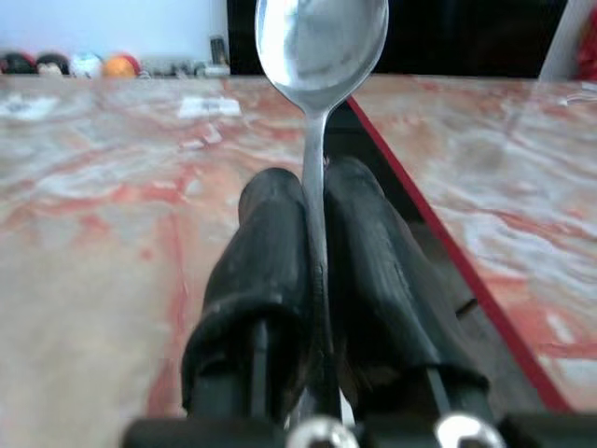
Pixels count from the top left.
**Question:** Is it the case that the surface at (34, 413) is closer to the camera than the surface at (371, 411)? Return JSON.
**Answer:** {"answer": false}

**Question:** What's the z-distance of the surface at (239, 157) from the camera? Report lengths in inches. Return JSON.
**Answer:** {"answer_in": 18.5}

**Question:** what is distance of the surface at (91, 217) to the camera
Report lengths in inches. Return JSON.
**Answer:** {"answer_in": 13.6}

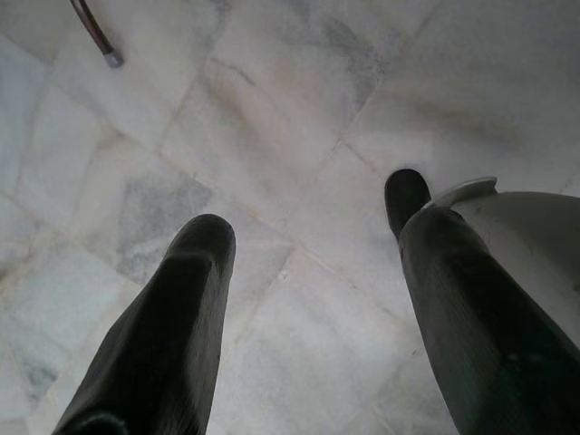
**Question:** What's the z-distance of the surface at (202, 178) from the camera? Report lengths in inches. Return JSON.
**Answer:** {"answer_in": 25.2}

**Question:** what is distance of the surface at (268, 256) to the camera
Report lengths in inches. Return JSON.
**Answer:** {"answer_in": 25.0}

